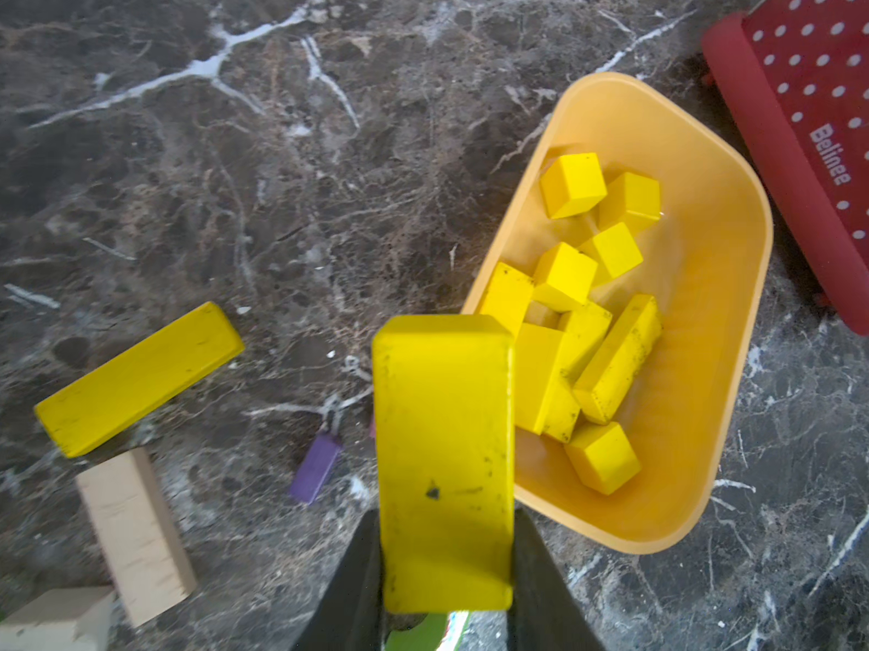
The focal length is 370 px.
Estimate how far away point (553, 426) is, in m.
0.236
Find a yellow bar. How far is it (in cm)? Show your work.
Location: (103, 403)
Opposite edges: (123, 352), (157, 407)
Span in the image = sqrt((157 - 123)**2 + (407 - 352)**2) = 65 px
True span ~ 3.2 cm
Distance = focal length * true span / span in the image = 370 * 3.2 / 65 = 18.2 cm
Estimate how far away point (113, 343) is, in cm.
20.3
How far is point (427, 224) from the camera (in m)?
0.256
